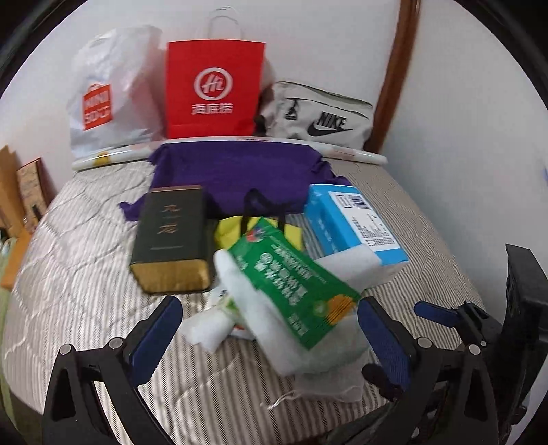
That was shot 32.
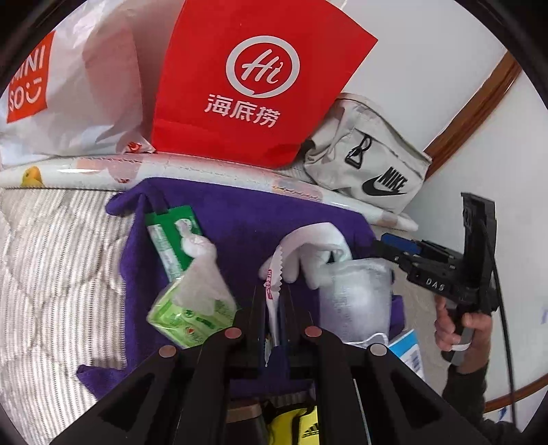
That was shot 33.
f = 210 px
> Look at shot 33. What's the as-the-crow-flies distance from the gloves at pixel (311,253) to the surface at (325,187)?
approx. 6.5 in
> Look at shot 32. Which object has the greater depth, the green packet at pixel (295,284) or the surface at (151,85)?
the surface at (151,85)
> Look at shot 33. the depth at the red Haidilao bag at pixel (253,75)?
approx. 7.4 in
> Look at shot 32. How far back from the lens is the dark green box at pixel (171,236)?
approx. 7.4 in
